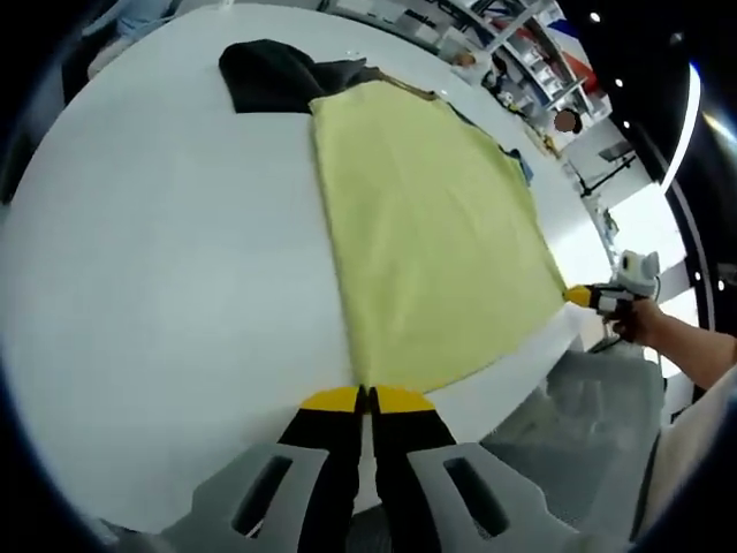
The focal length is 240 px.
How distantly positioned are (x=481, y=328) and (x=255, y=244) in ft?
0.584

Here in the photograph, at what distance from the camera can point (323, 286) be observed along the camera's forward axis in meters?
0.139

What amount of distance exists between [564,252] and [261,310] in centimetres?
55.1

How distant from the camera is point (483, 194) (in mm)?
272

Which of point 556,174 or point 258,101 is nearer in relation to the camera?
point 258,101

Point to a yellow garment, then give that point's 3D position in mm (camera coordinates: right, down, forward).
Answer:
[427, 230], at (45, -37, 192)

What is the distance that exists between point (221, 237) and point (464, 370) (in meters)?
0.184

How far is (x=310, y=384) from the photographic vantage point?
11.6 cm

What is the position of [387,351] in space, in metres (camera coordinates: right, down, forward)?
(0.009, 0.044, 0.140)

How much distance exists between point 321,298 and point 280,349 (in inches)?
1.47

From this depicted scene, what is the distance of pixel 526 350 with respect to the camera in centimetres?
21.2

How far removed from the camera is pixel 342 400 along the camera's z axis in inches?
3.57

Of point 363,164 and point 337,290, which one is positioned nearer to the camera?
point 337,290

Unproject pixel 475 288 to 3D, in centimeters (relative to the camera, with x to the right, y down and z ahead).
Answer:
(8.7, 1.0, 19.6)

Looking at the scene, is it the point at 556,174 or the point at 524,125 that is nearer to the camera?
the point at 556,174

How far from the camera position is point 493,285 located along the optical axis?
212 mm

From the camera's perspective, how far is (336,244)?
151mm

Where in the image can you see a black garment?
(270, 76)

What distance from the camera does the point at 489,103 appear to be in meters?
0.725

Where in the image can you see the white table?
(150,288)
